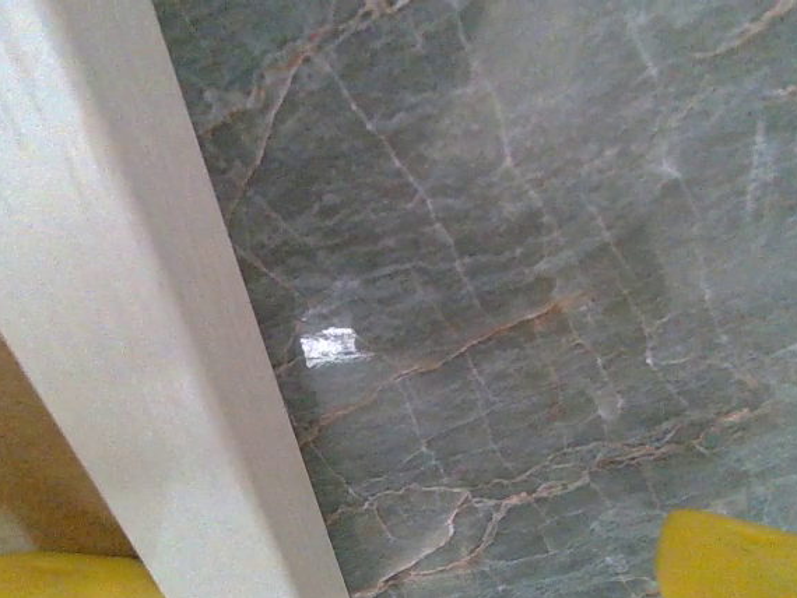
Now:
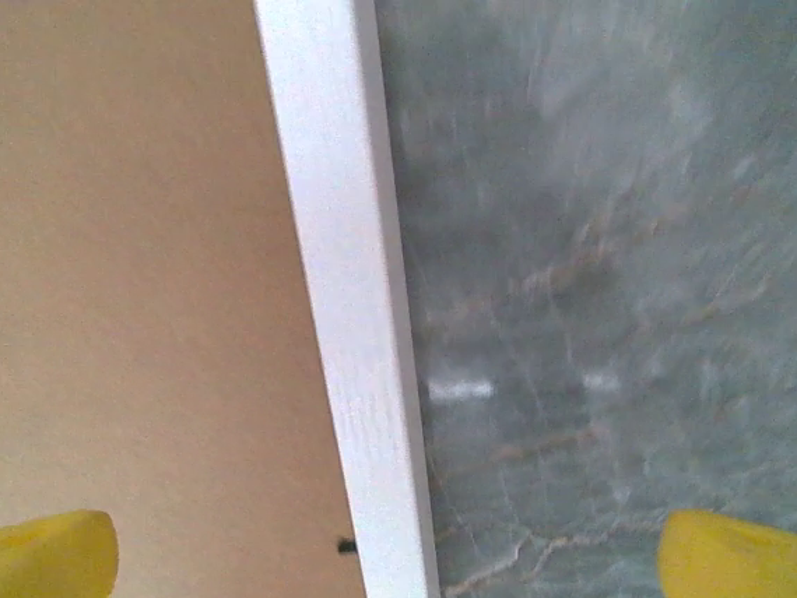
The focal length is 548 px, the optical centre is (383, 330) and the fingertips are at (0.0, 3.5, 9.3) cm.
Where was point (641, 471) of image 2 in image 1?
[639, 364]
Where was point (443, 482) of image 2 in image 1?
[315, 437]
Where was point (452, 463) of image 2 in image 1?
[324, 402]
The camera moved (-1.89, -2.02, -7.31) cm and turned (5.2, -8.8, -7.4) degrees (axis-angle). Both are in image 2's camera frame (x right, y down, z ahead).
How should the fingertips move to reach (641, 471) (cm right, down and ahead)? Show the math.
Match in image 1: (639, 364)
Lens distortion: small
With the camera's turn undone = (639, 364) rotated by (-5.2, 8.8, 7.4) degrees = (744, 462)
Parallax in x = 744 - 641 = 103 px
Pixels from centre = 744 - 383 = 361 px
Depth = (focal length * move right - pixels from centre * move ahead) / parallax = (548 * (-1.89) - 361 * (-7.31)) / 103 = (-1035.72 - (-2638.91)) / 103 = 1603.19 / 103 = 15.6 cm
Right of the camera = (x - centre x) * depth / focal length = (641 - 383) * 15.6 / 548 = 7.3 cm
Down from the camera = (y - centre y) * depth / focal length = (471 - 330) * 15.6 / 548 = 4.0 cm
From the fingertips = (right, down, depth) - fingertips = (7.3, 4.0, 15.6) - (0.0, 3.5, 9.3) = (7.3, 0.5, 6.3) cm
Would closing now pinch that exact spot? no
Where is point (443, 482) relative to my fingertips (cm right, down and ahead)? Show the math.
Match in image 1: (315, 437)
Lens distortion: small
With the camera's turn undone = (315, 437) rotated by (-5.2, 8.8, 7.4) degrees = (382, 484)
Parallax in x = 382 - 443 = -61 px
Pixels from centre = 382 - 383 = -1 px
Depth = (focal length * move right - pixels from centre * move ahead) / parallax = (548 * (-1.89) - (-1) * (-7.31)) / (-61) = (-1035.72 - 7.31) / (-61) = -1043.03 / (-61) = 17.1 cm
Right of the camera = (x - centre x) * depth / focal length = (443 - 383) * 17.1 / 548 = 1.9 cm
Down from the camera = (y - centre y) * depth / focal length = (482 - 330) * 17.1 / 548 = 4.7 cm
From the fingertips = (right, down, depth) - fingertips = (1.9, 4.7, 17.1) - (0.0, 3.5, 9.3) = (1.9, 1.2, 7.8) cm
Would closing now pinch that exact spot? no
